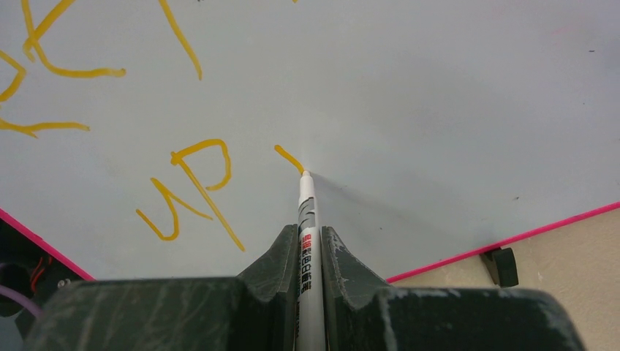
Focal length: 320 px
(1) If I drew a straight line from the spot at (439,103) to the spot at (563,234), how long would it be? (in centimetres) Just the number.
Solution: 16.1
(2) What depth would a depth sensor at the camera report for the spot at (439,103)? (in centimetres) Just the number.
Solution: 17.8
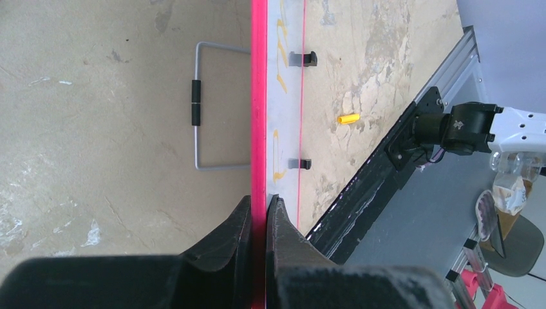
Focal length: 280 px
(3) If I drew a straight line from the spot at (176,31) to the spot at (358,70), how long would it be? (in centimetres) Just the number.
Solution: 30.0
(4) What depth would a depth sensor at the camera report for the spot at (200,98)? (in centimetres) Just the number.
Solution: 33.5
